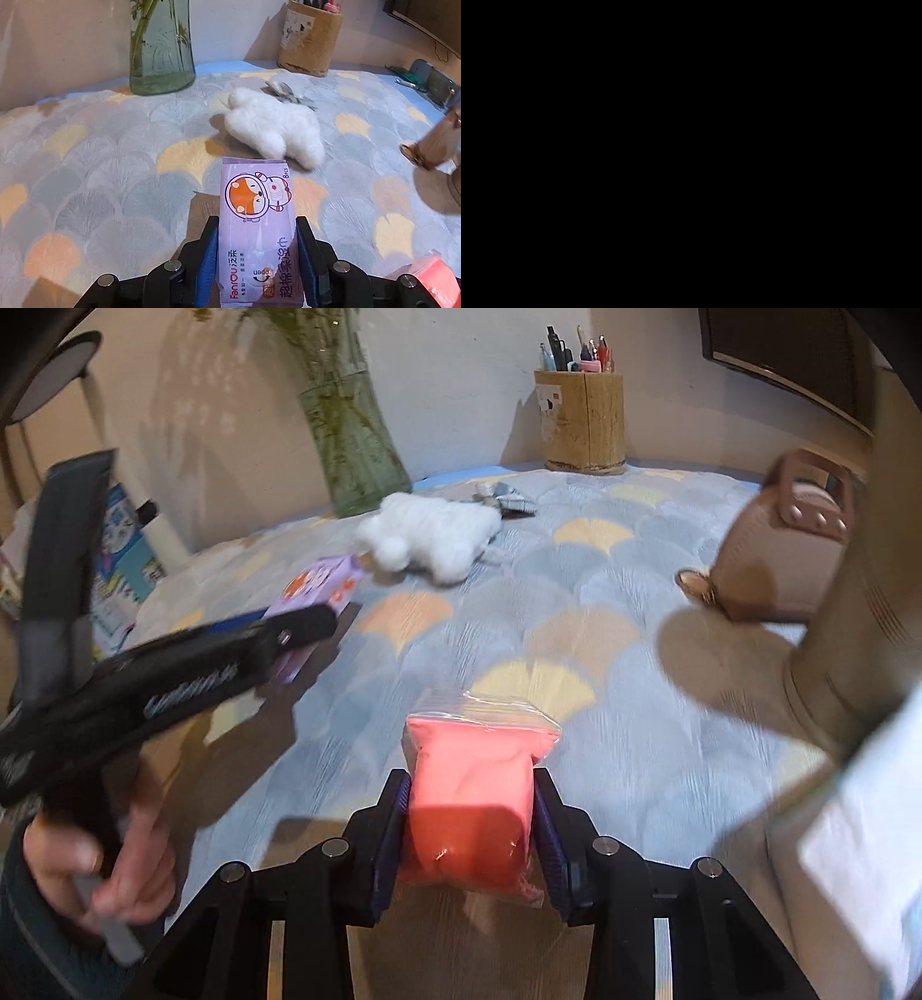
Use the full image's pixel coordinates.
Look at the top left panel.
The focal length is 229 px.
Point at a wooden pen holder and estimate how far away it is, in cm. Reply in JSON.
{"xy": [311, 38], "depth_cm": 30.5}
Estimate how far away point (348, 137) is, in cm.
24.0
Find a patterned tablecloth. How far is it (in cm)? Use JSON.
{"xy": [72, 153], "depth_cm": 16.5}
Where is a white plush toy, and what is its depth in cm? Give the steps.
Position in the image: (277, 130)
Edges: (223, 114), (322, 142)
Apparent span = sqrt((322 - 223)^2 + (142 - 114)^2) = 103 px
Physical span: about 8.8 cm
Depth = focal length * physical span / apparent span = 229 * 8.8 / 103 = 19.6 cm
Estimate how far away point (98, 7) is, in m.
0.200
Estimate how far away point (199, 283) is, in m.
0.071
